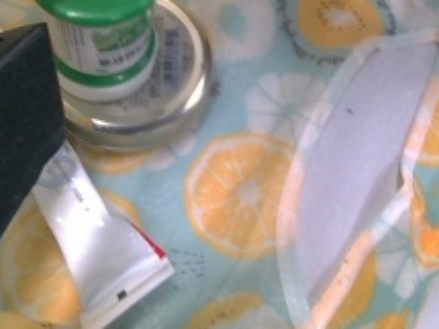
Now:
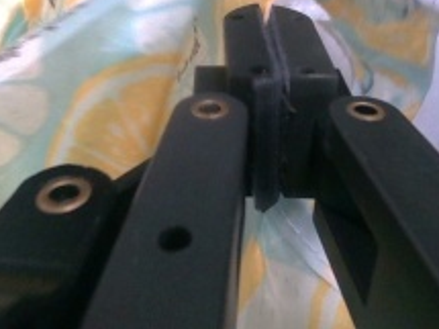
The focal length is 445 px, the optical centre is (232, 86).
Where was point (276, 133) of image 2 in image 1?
moved
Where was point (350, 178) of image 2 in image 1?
on the gripper
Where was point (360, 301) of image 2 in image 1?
on the gripper
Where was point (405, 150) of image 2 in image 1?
on the gripper
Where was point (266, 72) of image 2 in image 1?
moved
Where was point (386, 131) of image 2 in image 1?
on the gripper
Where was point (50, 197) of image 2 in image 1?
on the gripper
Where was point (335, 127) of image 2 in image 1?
on the gripper
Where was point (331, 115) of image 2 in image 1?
on the gripper
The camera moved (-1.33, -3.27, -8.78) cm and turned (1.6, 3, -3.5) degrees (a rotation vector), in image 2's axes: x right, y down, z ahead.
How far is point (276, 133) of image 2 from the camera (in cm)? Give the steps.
Same point in image 1: it moved, so can't triangulate
Depth by eye ≈ 8.9 cm
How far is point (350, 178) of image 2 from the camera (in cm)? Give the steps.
Same point in image 1: it moves with the camera, so can't triangulate
Depth by eye ≈ 7.1 cm
